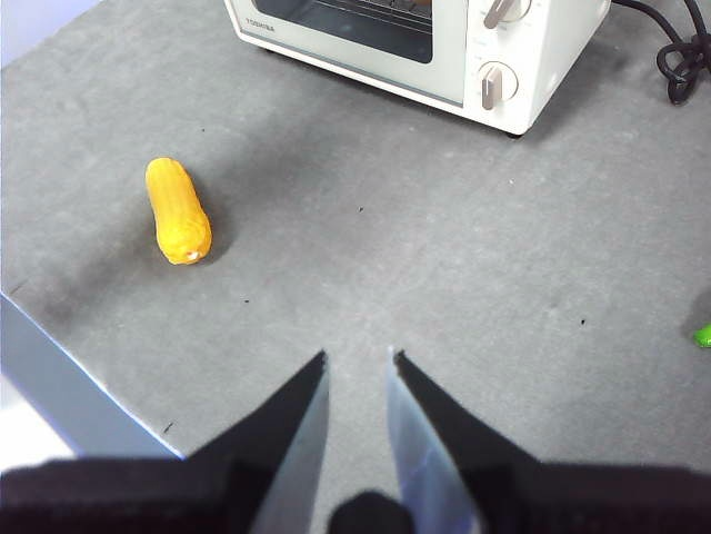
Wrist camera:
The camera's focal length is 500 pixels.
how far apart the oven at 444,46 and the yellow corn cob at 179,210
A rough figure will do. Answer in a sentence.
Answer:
The oven at 444,46 and the yellow corn cob at 179,210 are 27cm apart.
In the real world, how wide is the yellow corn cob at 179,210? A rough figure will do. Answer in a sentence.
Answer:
The width of the yellow corn cob at 179,210 is 4cm.
